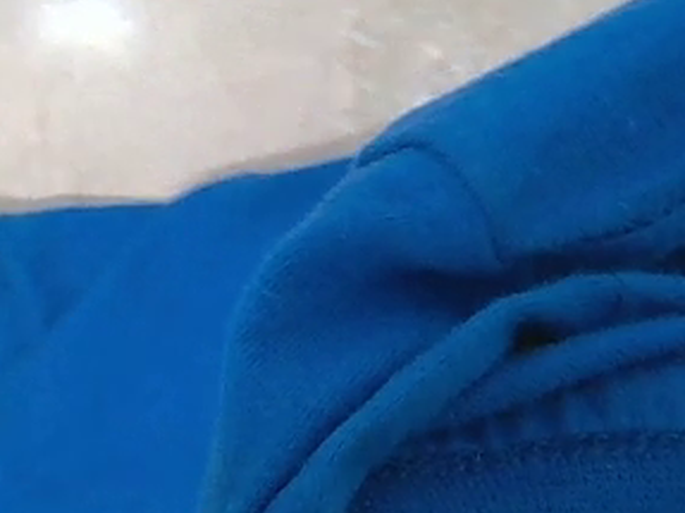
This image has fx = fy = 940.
The spot at column 220, row 89 appears at a camera distance of 13.2 inches.
Of the spot at column 153, row 449 and the spot at column 134, row 32, the more distant from the viewpoint is the spot at column 134, row 32.
Between the spot at column 134, row 32 and the spot at column 153, row 449, the distance is 6.2 inches.
Measured in 3D, the distance from the spot at column 538, row 454 to the spot at column 58, row 125 is 11.6 inches.
The spot at column 36, row 77 is at a depth of 14.1 inches.
The z-distance from the camera to the spot at column 58, row 125 is 13.8 inches.
Of the spot at column 44, row 492 and the spot at column 538, row 454, the camera is closer to the spot at column 538, row 454.
The distance separating the spot at column 44, row 492 and the spot at column 36, row 77 is roughly 6.3 inches.
